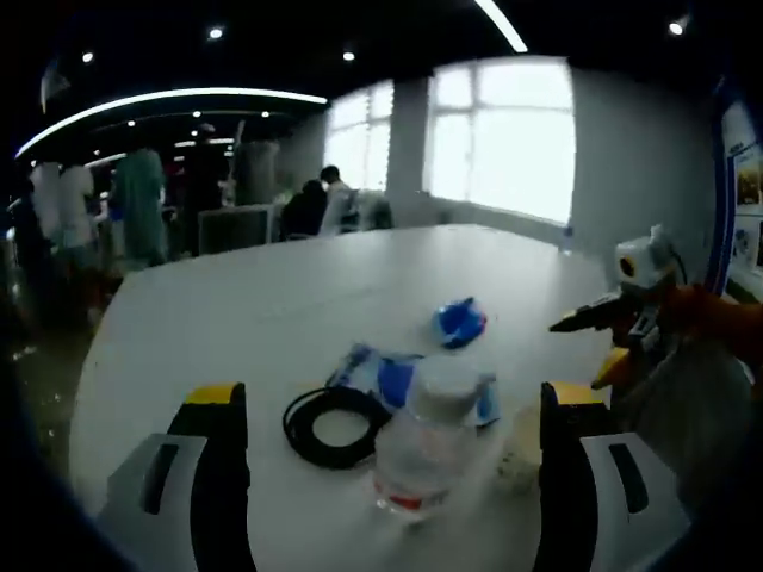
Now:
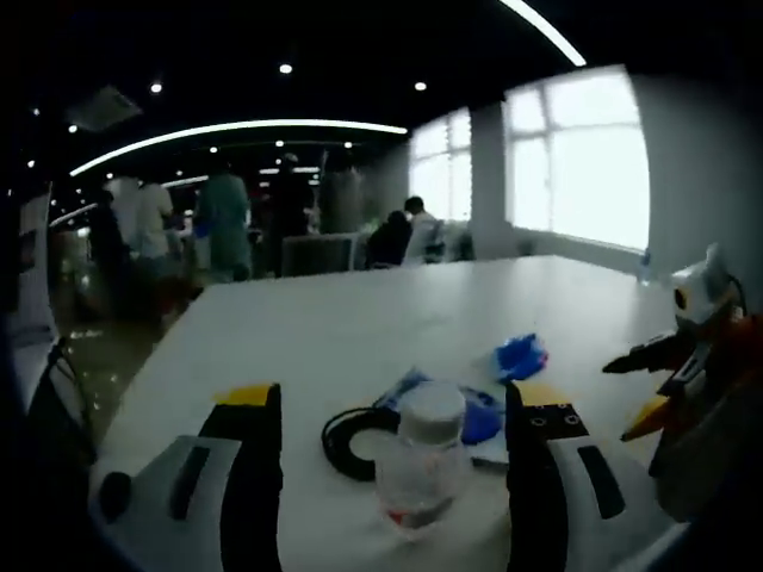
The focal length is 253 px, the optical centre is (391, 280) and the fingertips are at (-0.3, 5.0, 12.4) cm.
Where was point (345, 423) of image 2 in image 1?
[304, 408]
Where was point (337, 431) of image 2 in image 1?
[298, 418]
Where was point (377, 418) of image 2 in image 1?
[335, 398]
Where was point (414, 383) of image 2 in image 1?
[363, 356]
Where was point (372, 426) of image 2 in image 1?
[333, 407]
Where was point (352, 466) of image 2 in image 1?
[318, 453]
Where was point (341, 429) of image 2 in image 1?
[302, 415]
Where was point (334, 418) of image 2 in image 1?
[293, 404]
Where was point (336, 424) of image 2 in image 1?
[296, 410]
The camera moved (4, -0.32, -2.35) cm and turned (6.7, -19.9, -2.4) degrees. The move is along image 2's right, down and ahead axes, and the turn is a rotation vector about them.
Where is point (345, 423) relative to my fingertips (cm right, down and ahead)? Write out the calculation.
In image 1: (304, 408)
Lens distortion: too large to triangulate
Estimated depth ≈ 27.7 cm
Right of the camera ≈ -5.8 cm
Down from the camera ≈ 18.0 cm
From the fingertips = (right, down, depth) − fingertips = (-5.8, 18.0, 27.7) − (-0.3, 5.0, 12.4) = (-5.5, 13.0, 15.3) cm
Is that point where the fingertips would close? no
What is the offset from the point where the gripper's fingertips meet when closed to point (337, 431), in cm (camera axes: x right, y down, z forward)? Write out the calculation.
In image 1: (298, 418)
Lens distortion: too large to triangulate
Estimated depth ≈ 26.2 cm
Right of the camera ≈ -6.4 cm
Down from the camera ≈ 18.4 cm
From the fingertips = (right, down, depth) − fingertips = (-6.4, 18.4, 26.2) − (-0.3, 5.0, 12.4) = (-6.1, 13.4, 13.8) cm
Is that point where the fingertips would close? no
